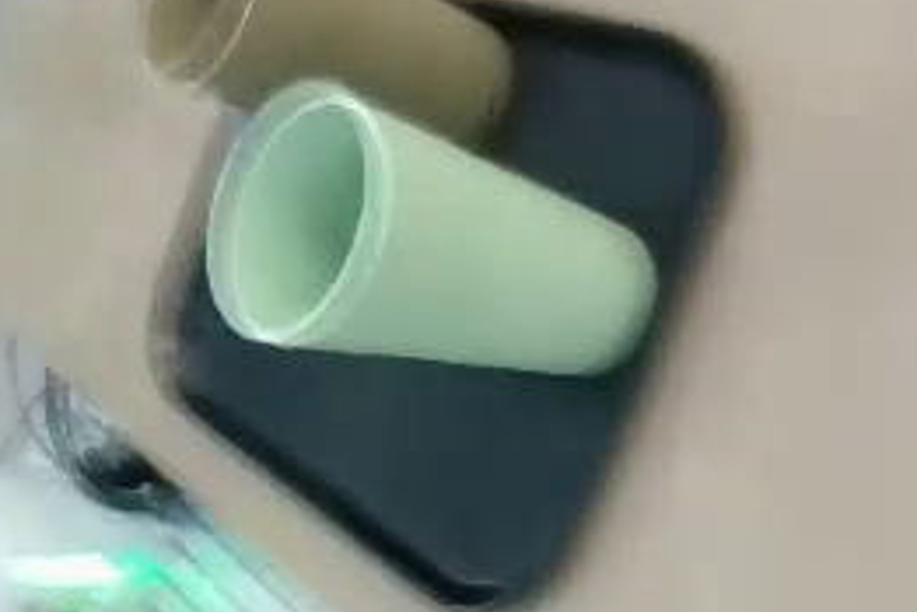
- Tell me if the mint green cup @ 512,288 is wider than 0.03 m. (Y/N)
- Y
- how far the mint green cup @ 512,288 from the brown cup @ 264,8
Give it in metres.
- The distance of the mint green cup @ 512,288 from the brown cup @ 264,8 is about 0.150 m.
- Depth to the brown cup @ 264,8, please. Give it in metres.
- The range from the camera to the brown cup @ 264,8 is 0.472 m.
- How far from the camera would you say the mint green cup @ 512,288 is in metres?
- The camera's distance to the mint green cup @ 512,288 comes out to 0.446 m.
